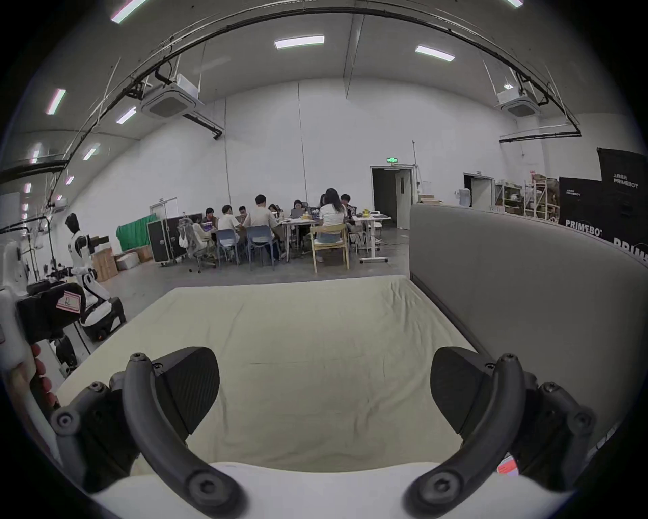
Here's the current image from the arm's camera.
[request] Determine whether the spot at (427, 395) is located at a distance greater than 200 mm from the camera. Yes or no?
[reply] yes
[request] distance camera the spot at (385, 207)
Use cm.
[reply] 691.0 cm
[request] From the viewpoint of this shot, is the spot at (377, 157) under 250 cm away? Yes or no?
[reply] no
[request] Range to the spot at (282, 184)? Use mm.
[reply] 5687 mm
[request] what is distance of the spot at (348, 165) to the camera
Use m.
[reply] 5.527 m
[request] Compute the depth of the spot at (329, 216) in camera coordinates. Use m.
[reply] 2.784 m
